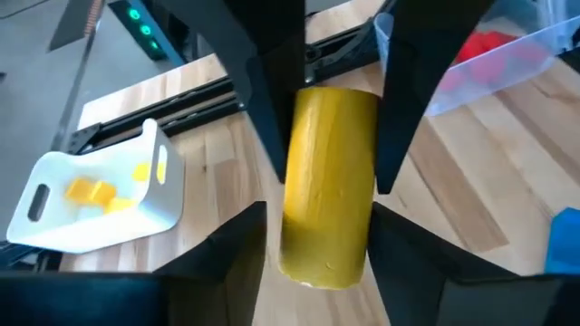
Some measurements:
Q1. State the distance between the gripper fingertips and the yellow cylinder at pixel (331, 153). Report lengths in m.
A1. 0.033

